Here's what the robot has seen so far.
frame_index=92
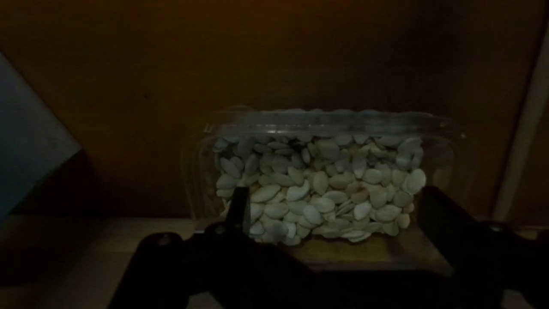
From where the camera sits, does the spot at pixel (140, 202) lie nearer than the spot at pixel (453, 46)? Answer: No.
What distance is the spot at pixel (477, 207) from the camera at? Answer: 278 mm.
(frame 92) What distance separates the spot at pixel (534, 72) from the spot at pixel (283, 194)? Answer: 192 mm.
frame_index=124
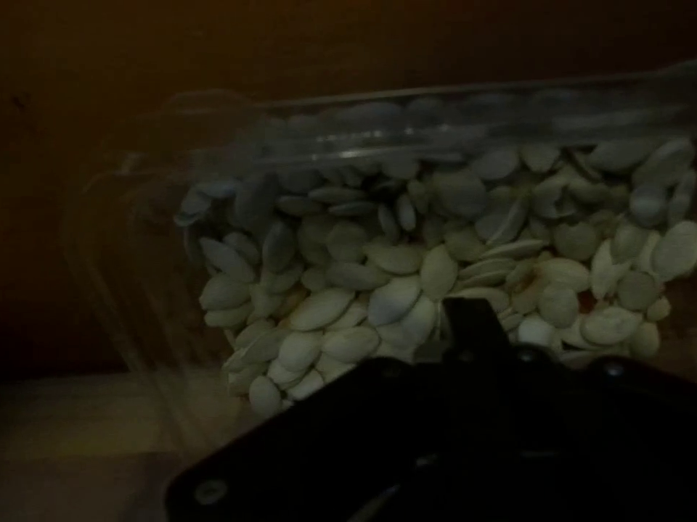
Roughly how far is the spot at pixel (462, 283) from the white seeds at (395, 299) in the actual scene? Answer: 22 mm.
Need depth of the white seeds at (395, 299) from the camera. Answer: 168 mm.
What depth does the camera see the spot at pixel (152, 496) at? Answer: 205 mm.
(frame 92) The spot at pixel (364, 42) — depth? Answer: 214 mm.
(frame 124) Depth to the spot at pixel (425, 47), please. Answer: 159 mm.
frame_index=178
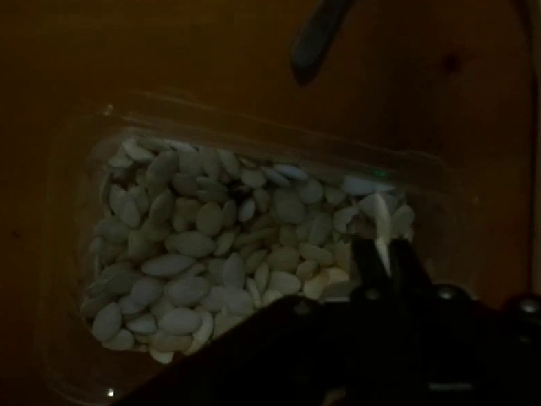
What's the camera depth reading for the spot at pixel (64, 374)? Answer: 307 mm.
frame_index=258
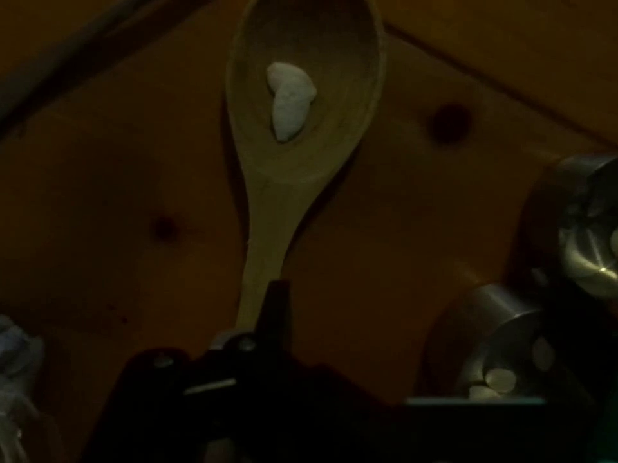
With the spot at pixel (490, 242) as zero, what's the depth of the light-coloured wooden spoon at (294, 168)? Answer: -27 mm.
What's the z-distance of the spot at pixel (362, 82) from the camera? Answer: 171 mm.
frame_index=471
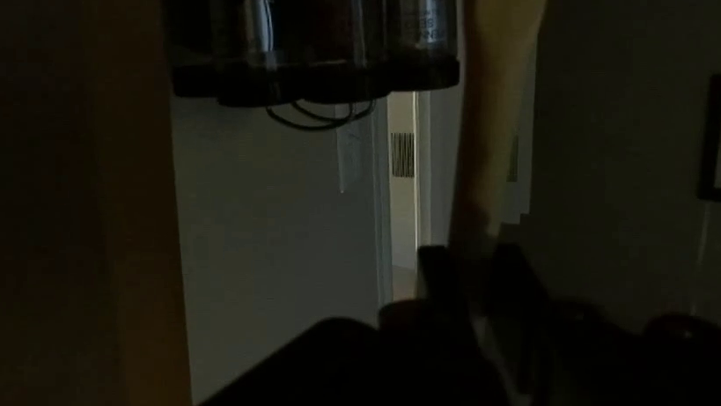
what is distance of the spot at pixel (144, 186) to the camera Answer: 203 mm.
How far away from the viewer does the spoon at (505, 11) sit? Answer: 127 mm.
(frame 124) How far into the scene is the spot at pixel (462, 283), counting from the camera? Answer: 169 mm.
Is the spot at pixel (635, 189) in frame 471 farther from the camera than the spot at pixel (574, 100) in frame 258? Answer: Yes.
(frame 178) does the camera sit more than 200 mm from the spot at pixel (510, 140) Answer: Yes.
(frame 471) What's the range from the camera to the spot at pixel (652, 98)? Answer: 2099 mm.
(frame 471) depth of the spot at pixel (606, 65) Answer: 2122 mm.
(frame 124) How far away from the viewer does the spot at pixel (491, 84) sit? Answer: 164 mm.
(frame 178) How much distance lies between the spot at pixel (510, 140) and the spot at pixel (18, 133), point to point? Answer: 250 mm.
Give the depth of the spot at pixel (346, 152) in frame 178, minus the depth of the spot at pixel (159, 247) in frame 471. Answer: 46 mm.
